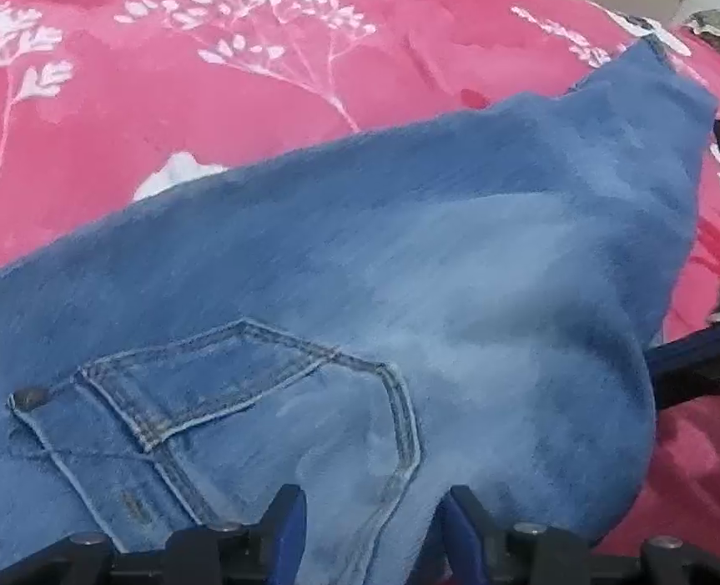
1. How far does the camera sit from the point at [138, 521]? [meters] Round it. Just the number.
0.16
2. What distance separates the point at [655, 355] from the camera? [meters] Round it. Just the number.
0.23
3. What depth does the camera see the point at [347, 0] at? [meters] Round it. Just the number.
0.52
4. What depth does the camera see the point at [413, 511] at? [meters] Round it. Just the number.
0.18
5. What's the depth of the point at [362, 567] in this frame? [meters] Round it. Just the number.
0.16
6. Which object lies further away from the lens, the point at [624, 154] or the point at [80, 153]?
point at [624, 154]
